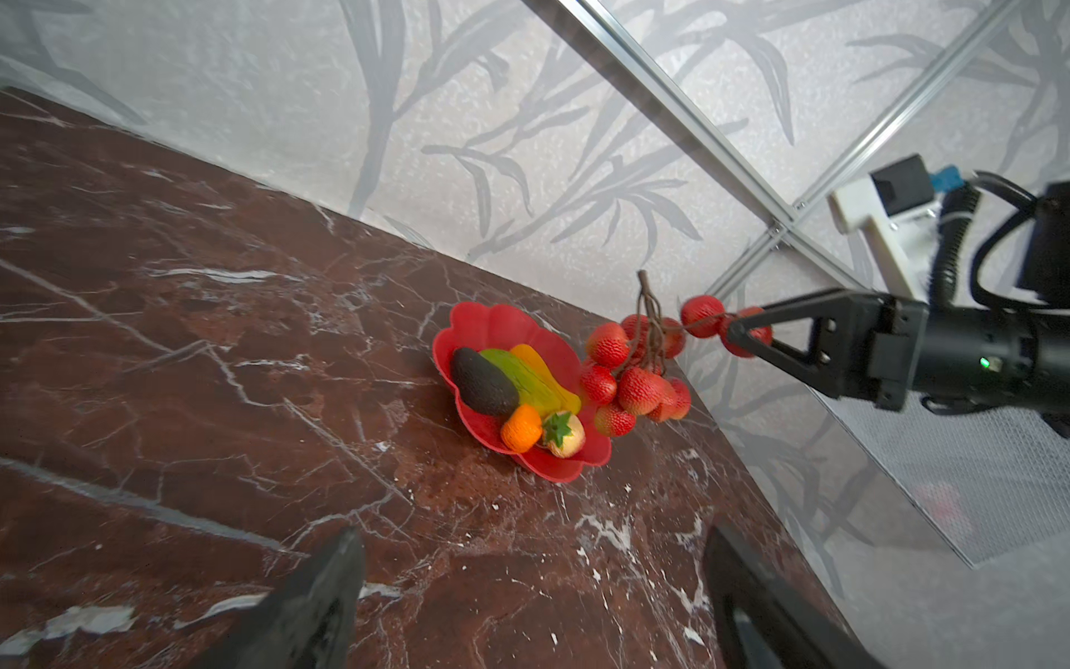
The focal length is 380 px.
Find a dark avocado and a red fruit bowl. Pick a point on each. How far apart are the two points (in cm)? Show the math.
Dark avocado: pixel (488, 391), depth ≈ 42.2 cm
Red fruit bowl: pixel (499, 326), depth ≈ 53.4 cm
Difference across the image ≈ 7.0 cm
Depth difference = 53.4 - 42.2 = 11.2 cm
Total distance = √(difference across the image² + depth difference²) = √(7.0² + 11.2²) = 13.2 cm
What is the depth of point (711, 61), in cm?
59.4
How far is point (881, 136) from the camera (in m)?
0.740
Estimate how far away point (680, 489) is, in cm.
58.3
